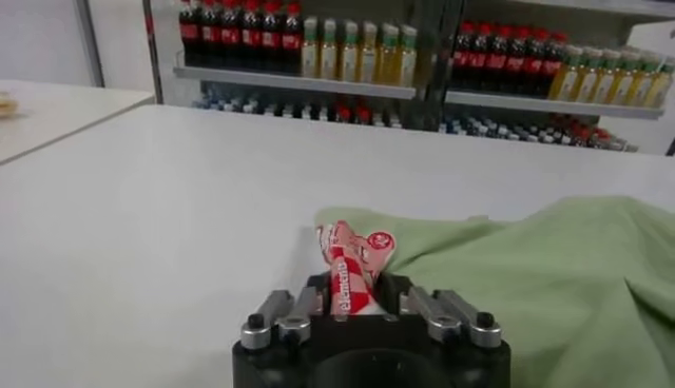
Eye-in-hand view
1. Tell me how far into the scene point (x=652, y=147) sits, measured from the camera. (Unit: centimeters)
Maybe 150 centimeters.
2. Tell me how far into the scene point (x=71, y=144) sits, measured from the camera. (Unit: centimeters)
Maybe 38 centimeters.
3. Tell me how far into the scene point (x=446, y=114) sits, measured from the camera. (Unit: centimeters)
Maybe 154 centimeters.
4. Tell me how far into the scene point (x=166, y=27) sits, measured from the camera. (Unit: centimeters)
Maybe 119 centimeters.
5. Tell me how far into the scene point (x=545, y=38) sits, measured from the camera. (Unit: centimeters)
Maybe 124 centimeters.
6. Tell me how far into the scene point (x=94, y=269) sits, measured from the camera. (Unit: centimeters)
Maybe 22 centimeters.
